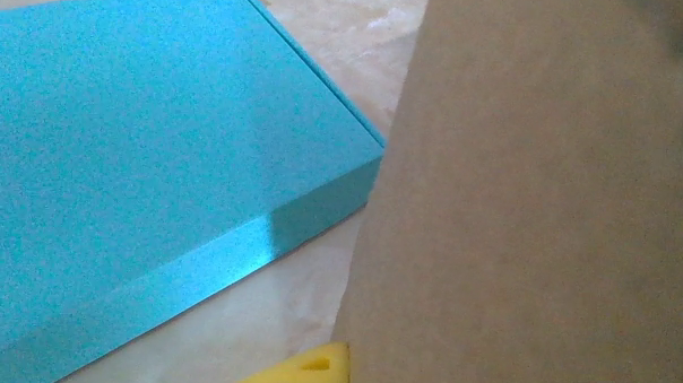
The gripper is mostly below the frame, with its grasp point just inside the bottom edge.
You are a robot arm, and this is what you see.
| remaining fingertip advance to the teal box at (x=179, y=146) | 3 inches |
| the teal box L/R of the fingertips | left |
